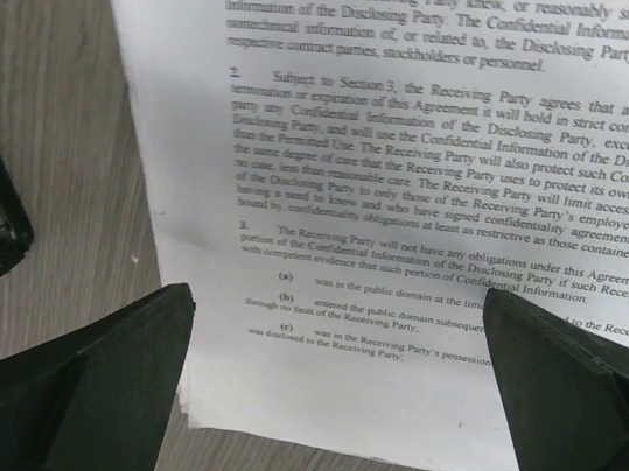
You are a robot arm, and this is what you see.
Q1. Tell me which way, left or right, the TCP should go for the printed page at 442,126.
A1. Right!

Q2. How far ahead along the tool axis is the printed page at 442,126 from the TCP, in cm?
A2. Approximately 2.9 cm.

